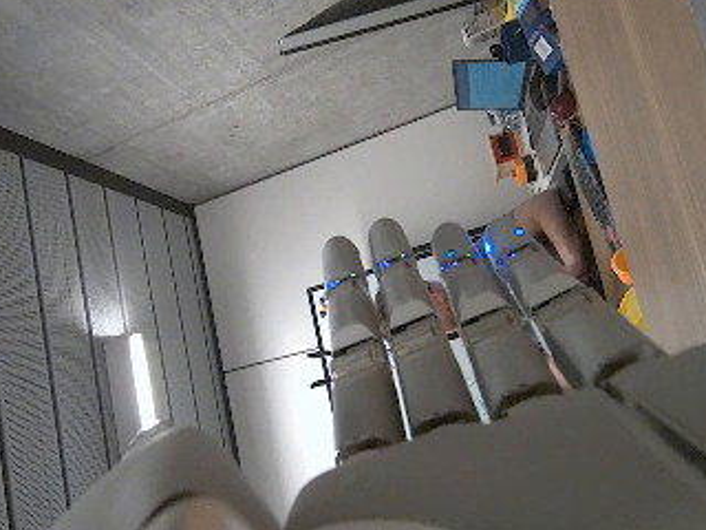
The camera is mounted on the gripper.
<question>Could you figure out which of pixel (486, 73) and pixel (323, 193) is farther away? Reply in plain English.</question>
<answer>Of pixel (486, 73) and pixel (323, 193), the one with the larger depth is pixel (323, 193).</answer>
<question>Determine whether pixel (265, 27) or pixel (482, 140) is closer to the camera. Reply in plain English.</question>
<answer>Comparing pixel (265, 27) with pixel (482, 140), the nearer to the camera is pixel (265, 27).</answer>
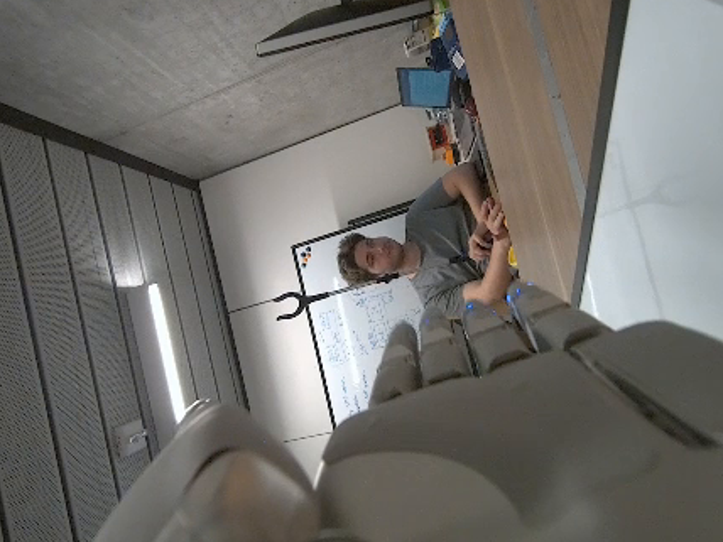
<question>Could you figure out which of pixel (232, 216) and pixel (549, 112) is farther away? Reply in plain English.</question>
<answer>Of pixel (232, 216) and pixel (549, 112), the one with the larger depth is pixel (232, 216).</answer>
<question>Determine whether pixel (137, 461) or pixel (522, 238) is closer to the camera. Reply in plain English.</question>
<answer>Comparing pixel (137, 461) with pixel (522, 238), the nearer to the camera is pixel (522, 238).</answer>
